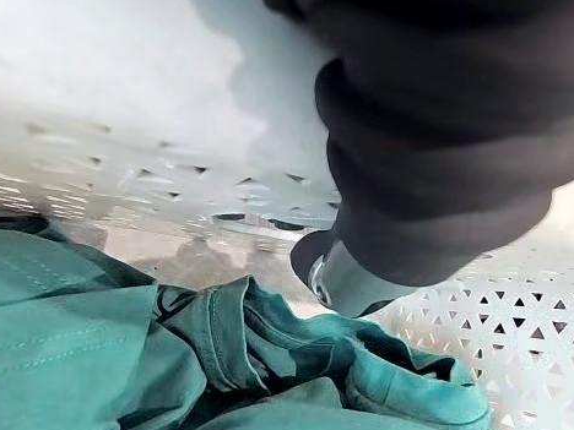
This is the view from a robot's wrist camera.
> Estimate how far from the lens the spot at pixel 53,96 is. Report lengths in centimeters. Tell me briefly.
6.8 cm.
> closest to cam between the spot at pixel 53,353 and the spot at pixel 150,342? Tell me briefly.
The spot at pixel 53,353 is the nearer one.
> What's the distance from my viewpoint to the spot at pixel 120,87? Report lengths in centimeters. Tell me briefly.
About 6.6 cm from the camera.
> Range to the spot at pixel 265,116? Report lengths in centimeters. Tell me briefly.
It's about 7.2 cm away.
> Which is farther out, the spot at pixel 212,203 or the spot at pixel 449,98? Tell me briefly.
I think the spot at pixel 212,203.
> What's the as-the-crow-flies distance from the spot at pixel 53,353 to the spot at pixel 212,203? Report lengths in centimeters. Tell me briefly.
~6.6 cm
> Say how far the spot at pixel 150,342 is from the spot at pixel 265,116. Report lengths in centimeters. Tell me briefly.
10.4 cm or so.
